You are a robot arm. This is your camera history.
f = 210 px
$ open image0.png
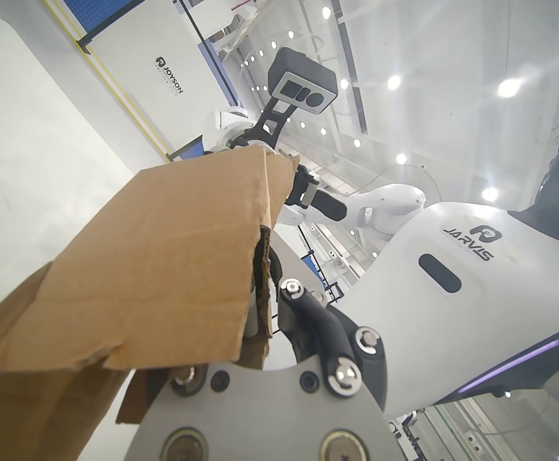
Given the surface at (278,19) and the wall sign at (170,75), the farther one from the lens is the surface at (278,19).
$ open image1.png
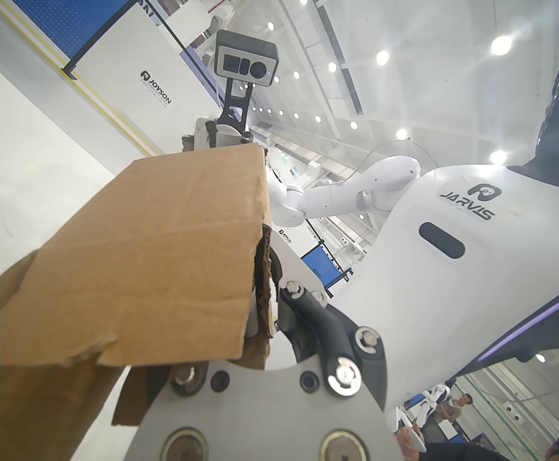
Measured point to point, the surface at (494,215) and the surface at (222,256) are 1.1 ft apart.
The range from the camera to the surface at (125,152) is 7.7 ft.
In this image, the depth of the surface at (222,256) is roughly 0.2 ft.
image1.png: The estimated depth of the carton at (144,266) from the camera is 0.2 ft.
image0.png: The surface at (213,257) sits 0.2 ft from the camera.
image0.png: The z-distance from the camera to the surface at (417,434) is 13.3 ft.
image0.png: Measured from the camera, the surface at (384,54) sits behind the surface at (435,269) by 11.6 ft.
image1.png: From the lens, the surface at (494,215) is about 0.7 ft away.
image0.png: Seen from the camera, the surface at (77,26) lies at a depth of 6.0 ft.
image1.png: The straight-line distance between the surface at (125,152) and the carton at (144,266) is 9.6 ft.
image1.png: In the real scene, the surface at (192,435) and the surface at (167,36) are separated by 10.7 ft, point to point.
